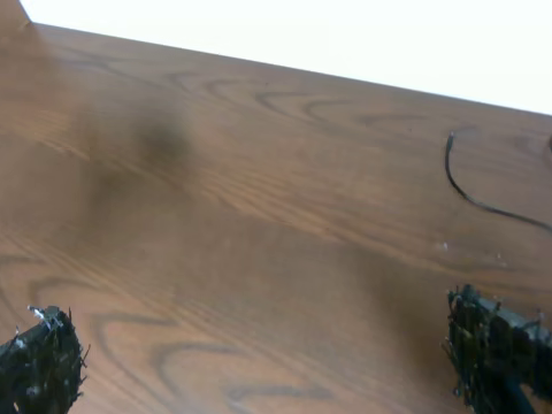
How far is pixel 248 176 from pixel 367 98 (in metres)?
0.266

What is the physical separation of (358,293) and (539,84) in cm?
44.2

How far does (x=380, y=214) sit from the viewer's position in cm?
52.7

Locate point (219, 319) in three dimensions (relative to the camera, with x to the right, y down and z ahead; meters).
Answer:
(-0.069, 0.136, 0.448)

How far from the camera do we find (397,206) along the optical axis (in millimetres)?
533

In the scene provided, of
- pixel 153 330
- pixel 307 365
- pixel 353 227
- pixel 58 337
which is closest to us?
pixel 58 337

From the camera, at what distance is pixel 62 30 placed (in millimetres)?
890

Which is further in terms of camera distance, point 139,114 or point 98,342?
point 139,114

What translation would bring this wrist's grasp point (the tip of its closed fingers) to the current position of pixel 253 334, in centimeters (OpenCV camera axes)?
(-2.0, 11.5, 34.2)

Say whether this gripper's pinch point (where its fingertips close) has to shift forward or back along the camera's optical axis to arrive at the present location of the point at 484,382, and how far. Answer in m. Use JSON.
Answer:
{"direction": "back", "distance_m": 0.019}

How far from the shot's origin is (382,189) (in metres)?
0.552

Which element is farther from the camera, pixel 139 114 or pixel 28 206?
pixel 139 114

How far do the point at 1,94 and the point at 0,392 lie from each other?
2.967 ft

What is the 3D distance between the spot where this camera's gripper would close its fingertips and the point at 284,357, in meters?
0.353

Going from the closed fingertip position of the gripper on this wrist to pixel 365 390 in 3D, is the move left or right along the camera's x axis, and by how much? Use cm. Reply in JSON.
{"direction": "right", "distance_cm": 10.0}

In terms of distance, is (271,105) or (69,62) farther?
(69,62)

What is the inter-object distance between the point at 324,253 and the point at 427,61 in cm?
37.9

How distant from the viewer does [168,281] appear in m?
0.481

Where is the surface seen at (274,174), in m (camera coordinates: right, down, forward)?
(-0.004, -0.051, 0.579)

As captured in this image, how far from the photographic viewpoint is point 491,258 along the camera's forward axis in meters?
0.481

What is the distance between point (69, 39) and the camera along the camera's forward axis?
0.861 metres

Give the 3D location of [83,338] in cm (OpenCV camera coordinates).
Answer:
(-23.5, 16.1, 44.0)

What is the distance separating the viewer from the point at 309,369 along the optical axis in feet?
1.353

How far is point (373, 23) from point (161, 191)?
0.436 metres

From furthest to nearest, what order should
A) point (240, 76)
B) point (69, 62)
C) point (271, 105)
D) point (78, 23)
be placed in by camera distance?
point (78, 23) → point (69, 62) → point (240, 76) → point (271, 105)

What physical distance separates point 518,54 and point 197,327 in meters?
0.600

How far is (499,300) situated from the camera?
0.448m
